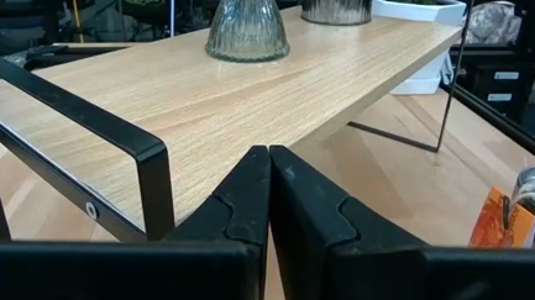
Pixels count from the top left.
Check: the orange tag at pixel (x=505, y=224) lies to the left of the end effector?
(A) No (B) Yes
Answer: A
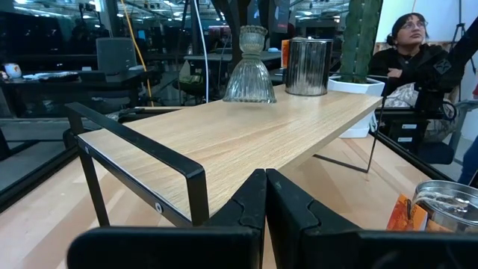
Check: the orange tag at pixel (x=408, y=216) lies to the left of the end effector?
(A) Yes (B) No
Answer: B
